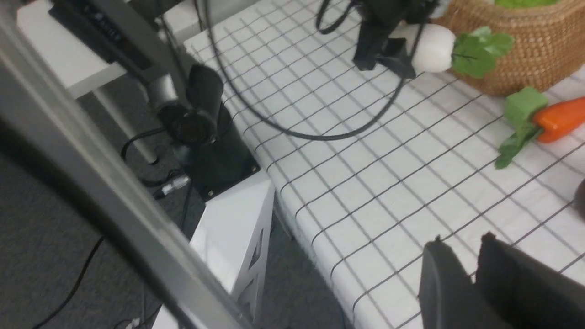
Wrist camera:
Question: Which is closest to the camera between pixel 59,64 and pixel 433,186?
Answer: Pixel 433,186 is closest.

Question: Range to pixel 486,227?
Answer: That's 0.473 meters.

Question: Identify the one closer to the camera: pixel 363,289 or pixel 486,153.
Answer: Pixel 363,289 is in front.

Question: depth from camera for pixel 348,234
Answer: About 0.510 meters from the camera.

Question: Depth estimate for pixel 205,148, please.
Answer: Around 0.561 meters.

